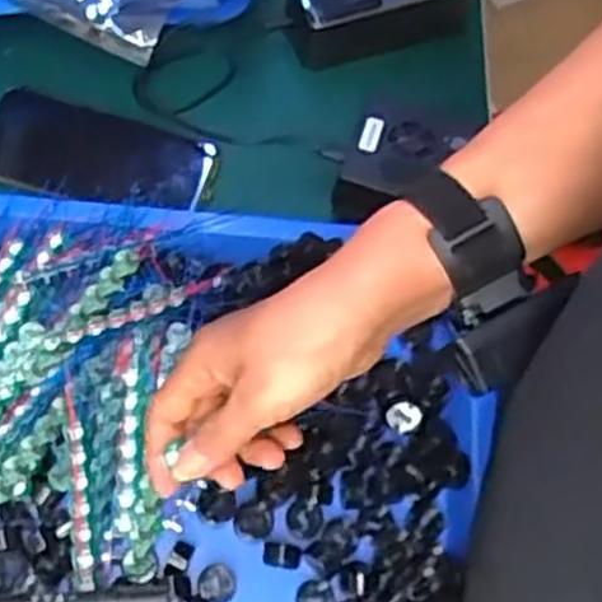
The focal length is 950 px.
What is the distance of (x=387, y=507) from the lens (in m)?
0.557

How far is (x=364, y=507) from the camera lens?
1.804ft

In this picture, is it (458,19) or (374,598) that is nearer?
(374,598)

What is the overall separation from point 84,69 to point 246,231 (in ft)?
0.642

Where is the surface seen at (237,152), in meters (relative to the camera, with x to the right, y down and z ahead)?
(-0.044, -0.102, 0.646)

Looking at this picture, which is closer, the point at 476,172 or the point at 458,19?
the point at 476,172

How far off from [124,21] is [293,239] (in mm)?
182

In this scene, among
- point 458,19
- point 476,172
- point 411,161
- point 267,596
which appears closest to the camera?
point 476,172

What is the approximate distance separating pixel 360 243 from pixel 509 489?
0.127 metres

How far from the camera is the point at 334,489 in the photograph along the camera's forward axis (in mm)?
551

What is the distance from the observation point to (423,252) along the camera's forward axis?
431mm

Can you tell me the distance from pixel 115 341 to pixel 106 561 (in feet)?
0.407

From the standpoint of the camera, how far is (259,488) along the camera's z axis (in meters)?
0.547

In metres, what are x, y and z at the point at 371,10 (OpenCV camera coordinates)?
(0.049, -0.206, 0.679)

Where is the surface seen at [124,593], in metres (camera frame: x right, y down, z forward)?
(-0.092, 0.152, 0.490)

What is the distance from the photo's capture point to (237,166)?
25.41 inches

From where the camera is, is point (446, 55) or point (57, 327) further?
point (446, 55)

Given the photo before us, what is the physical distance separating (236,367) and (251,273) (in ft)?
0.564

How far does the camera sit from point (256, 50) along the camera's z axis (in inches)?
28.45

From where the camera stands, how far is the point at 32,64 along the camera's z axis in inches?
27.21

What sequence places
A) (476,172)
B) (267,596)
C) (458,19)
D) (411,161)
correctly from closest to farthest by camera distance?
(476,172)
(267,596)
(411,161)
(458,19)

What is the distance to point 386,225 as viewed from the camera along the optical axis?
0.439 metres

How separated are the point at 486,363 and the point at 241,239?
21.6 centimetres
